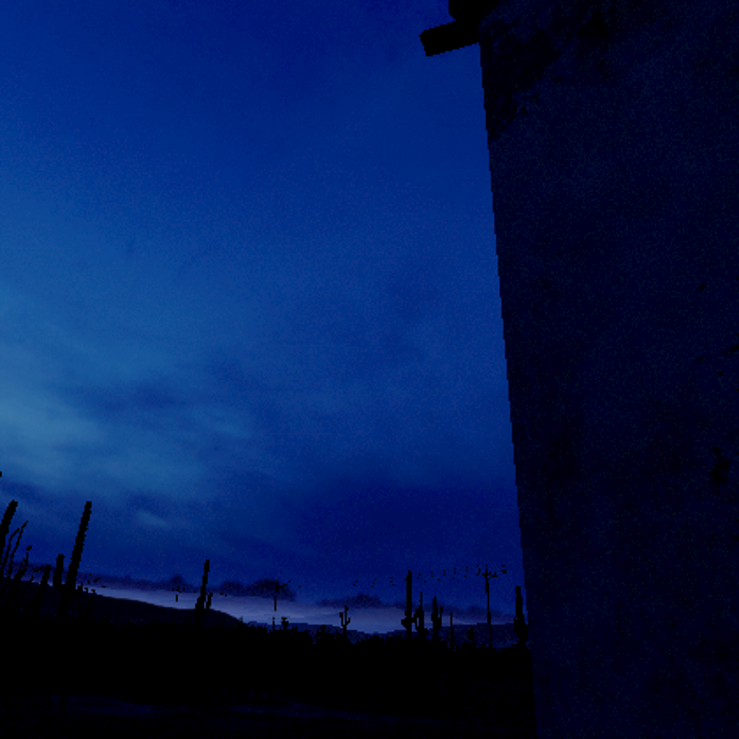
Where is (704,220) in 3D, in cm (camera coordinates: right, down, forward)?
(82, -37, 152)

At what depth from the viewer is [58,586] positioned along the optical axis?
124ft

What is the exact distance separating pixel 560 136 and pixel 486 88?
0.57 meters

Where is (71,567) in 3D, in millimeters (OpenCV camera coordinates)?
(-21746, 14361, 38688)

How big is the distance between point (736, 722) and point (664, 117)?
58.4 inches

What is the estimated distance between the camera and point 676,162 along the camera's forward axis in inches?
64.1

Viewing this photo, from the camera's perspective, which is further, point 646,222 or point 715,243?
point 646,222

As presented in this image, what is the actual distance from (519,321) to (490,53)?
1.30 metres

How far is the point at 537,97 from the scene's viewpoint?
2.13m

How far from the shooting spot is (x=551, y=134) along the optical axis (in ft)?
6.64

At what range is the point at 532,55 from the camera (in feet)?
7.30

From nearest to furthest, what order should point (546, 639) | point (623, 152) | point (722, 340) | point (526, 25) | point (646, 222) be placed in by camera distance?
point (722, 340) < point (546, 639) < point (646, 222) < point (623, 152) < point (526, 25)

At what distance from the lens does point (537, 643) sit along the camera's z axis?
60.5 inches

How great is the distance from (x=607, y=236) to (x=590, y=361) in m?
0.38

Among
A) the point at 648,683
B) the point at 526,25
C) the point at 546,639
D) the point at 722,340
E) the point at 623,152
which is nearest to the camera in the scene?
the point at 648,683

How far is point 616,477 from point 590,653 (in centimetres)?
42

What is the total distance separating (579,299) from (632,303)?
161mm

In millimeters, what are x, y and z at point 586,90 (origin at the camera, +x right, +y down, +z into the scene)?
(704, -927, 1957)

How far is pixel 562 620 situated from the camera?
1.50m

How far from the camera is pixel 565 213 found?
187cm

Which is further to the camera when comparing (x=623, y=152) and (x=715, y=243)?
(x=623, y=152)

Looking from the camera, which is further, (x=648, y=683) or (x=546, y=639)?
(x=546, y=639)

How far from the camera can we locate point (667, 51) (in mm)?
1754
